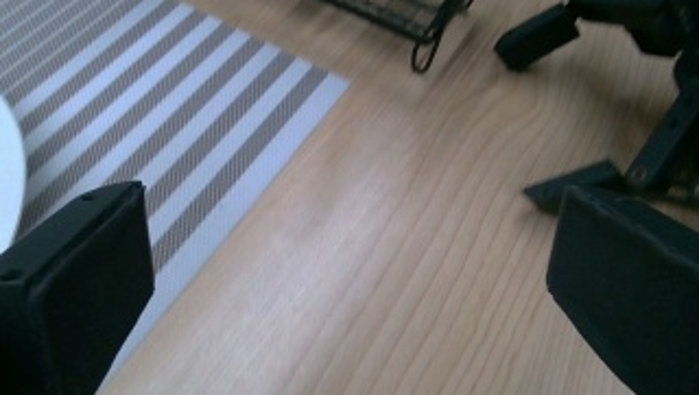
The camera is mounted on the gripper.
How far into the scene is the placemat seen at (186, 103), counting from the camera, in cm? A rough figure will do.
26

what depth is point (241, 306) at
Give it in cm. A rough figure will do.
21

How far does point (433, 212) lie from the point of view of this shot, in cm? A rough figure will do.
24

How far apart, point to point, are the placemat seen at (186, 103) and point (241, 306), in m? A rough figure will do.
0.12

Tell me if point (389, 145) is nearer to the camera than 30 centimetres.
Yep.

